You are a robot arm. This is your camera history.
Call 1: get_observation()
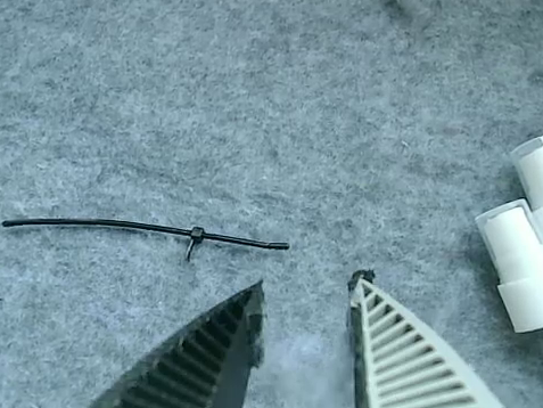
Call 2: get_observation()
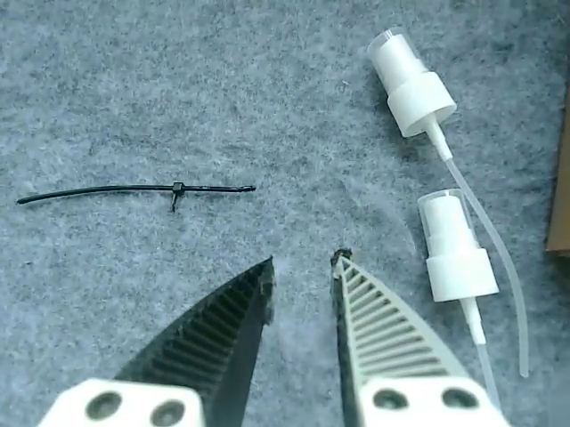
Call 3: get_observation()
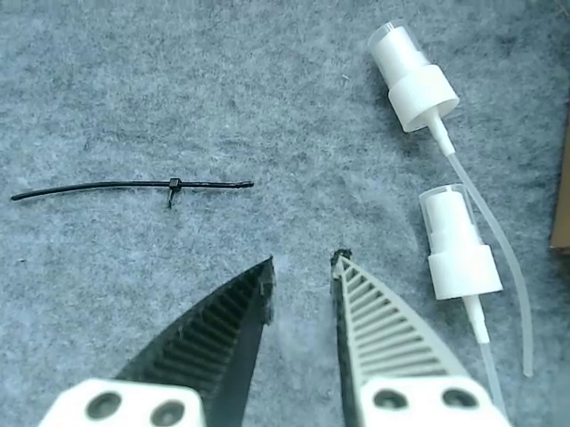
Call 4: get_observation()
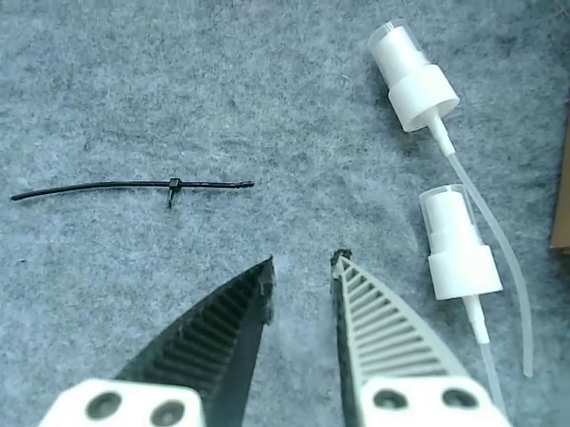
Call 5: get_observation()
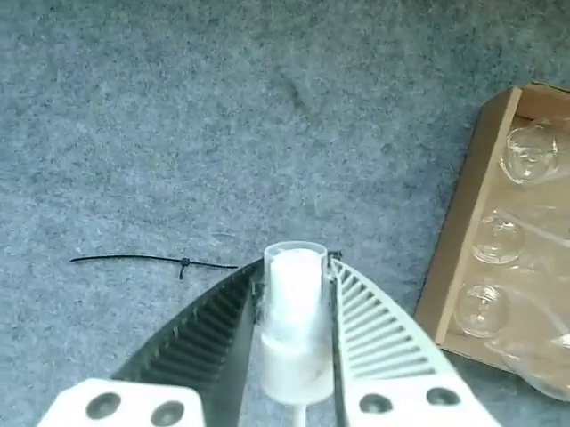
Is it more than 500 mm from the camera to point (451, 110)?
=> no
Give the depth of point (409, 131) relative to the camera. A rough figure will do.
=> approx. 259 mm
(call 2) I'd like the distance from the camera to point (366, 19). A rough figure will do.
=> approx. 184 mm
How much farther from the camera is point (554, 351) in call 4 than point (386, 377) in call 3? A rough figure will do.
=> 69 mm
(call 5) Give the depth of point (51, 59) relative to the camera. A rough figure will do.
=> approx. 262 mm
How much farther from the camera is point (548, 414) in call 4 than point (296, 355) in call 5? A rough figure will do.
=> 25 mm
